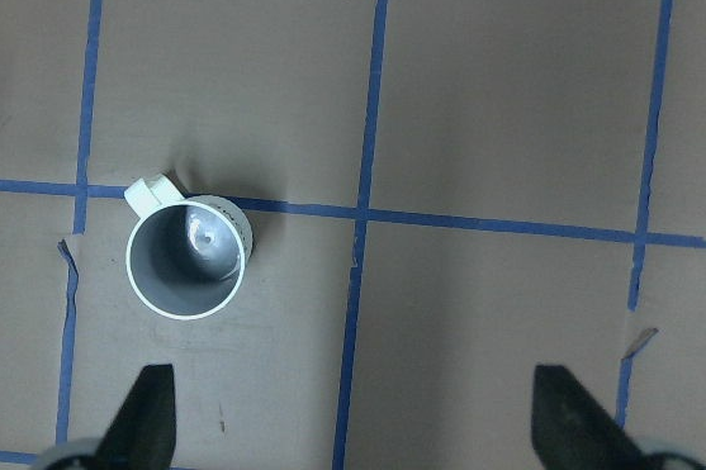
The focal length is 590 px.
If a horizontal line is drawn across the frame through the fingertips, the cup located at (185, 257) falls above it.
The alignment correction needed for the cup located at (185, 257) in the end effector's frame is 11.5cm left and 5.7cm down.
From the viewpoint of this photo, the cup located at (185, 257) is 49.9cm away.
